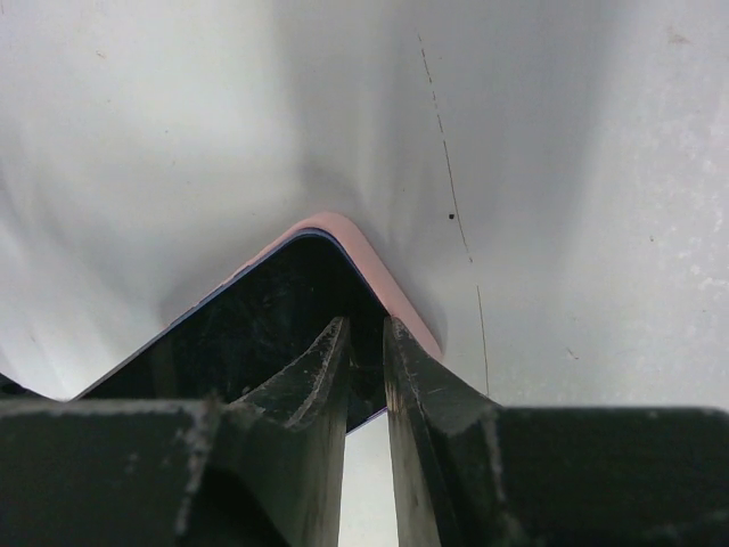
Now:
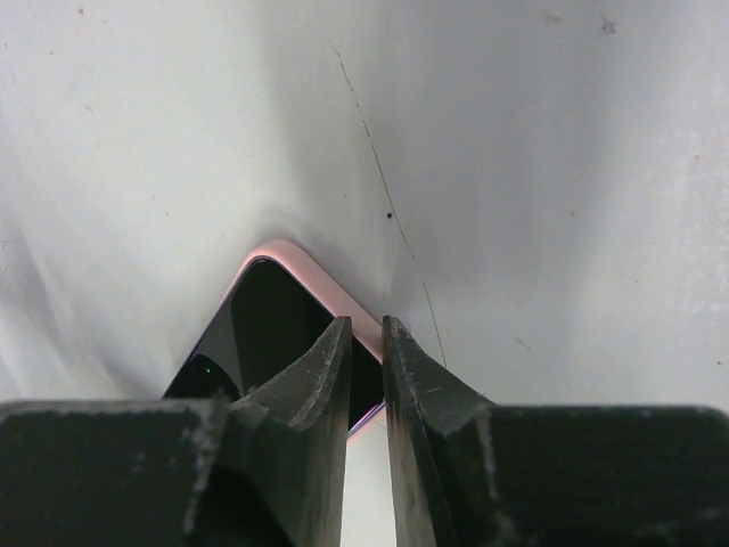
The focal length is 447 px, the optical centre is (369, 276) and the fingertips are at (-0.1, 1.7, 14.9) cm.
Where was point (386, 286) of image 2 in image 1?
[438, 283]
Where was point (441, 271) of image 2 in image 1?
[499, 277]
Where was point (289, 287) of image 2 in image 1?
[337, 265]
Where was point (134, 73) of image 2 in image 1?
[163, 22]
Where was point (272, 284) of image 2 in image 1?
[317, 260]
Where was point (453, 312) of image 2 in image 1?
[503, 317]
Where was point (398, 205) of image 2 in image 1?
[462, 208]
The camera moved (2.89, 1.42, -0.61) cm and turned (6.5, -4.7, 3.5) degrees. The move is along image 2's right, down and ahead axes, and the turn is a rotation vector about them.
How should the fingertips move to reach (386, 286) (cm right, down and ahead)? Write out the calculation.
Match in image 1: (438, 283)
Lens distortion: small
Without the rotation = (438, 283) rotated by (-6.5, 4.7, -3.5) degrees = (479, 329)
Shift in x = 479 − 386 = 93 px
Pixels from centre = 479 − 369 = 110 px
Depth = (focal length × move right − pixels from centre × move ahead) / shift = (447 × 2.89 − 110 × (-0.61)) / 93 = (1291.83 − (-67.1)) / 93 = 1358.93 / 93 = 14.6 cm
Right of the camera = (x − centre x) × depth / focal length = (386 − 369) × 14.6 / 447 = 0.6 cm
Down from the camera = (y − centre y) × depth / focal length = (286 − 276) × 14.6 / 447 = 0.3 cm
Offset = (right, down, depth) − fingertips = (0.6, 0.3, 14.6) − (-0.1, 1.7, 14.9) = (0.7, -1.4, -0.3) cm
If I closed now, would that point be between the fingertips? maybe
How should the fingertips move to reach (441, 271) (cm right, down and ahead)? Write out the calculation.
Match in image 1: (499, 277)
Lens distortion: small
Without the rotation = (499, 277) rotated by (-6.5, 4.7, -3.5) degrees = (542, 319)
Shift in x = 542 − 441 = 101 px
Pixels from centre = 542 − 369 = 173 px
Depth = (focal length × move right − pixels from centre × move ahead) / shift = (447 × 2.89 − 173 × (-0.61)) / 101 = (1291.83 − (-105.53)) / 101 = 1397.36 / 101 = 13.8 cm
Right of the camera = (x − centre x) × depth / focal length = (441 − 369) × 13.8 / 447 = 2.2 cm
Down from the camera = (y − centre y) × depth / focal length = (271 − 276) × 13.8 / 447 = -0.2 cm
Offset = (right, down, depth) − fingertips = (2.2, -0.2, 13.8) − (-0.1, 1.7, 14.9) = (2.3, -1.9, -1.1) cm
If I closed now, would that point be between the fingertips? no
